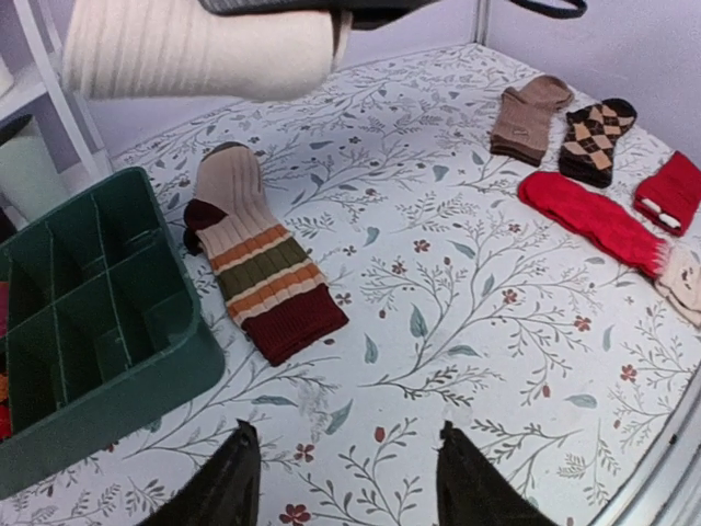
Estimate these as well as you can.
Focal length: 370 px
Of the spot at pixel (x=176, y=104) and the spot at pixel (x=563, y=201), which one is farther from the camera? the spot at pixel (x=176, y=104)
Is the spot at pixel (x=108, y=151) nearer to the camera than the spot at pixel (x=457, y=375), or the other way round? the spot at pixel (x=457, y=375)
how about the spot at pixel (x=275, y=358), is it farther than 500 millimeters from the camera
Reply YES or NO. NO
The spot at pixel (x=549, y=146) and the spot at pixel (x=275, y=358): distance? Roughly is fine. 452 millimeters
How far does the spot at pixel (x=549, y=146) lie from the point of view of this shot? Roughly is fine. 459 millimeters
How far back from the lens is the spot at pixel (x=184, y=113)? Roughly is fine. 570 millimeters
